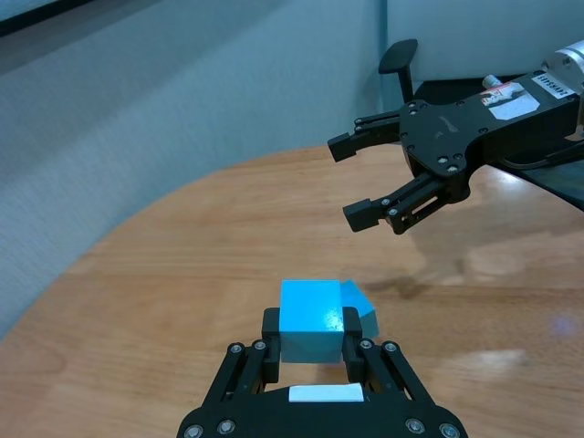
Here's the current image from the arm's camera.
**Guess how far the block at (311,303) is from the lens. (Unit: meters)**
about 0.173 m

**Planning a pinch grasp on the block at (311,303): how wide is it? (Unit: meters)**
about 0.029 m

